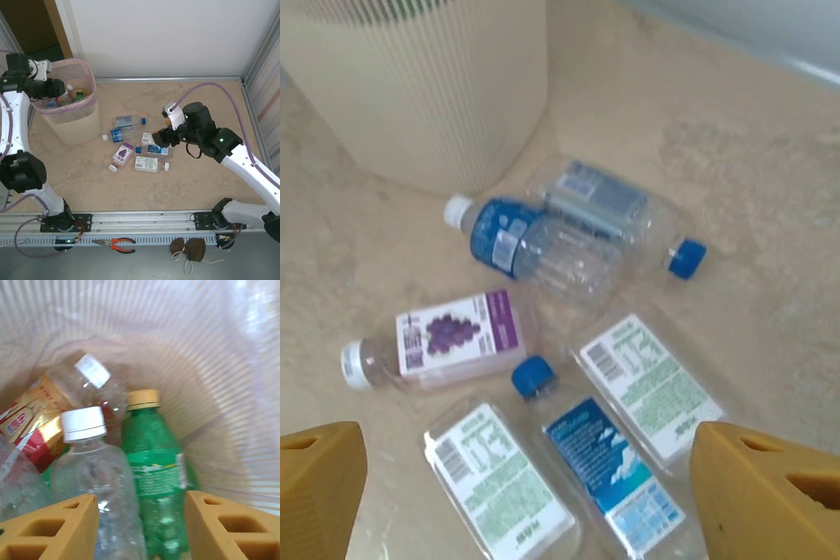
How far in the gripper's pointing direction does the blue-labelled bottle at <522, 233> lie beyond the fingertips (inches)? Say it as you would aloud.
eleven inches
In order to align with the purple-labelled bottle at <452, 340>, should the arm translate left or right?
left
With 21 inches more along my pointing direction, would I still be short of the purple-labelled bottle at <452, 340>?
no
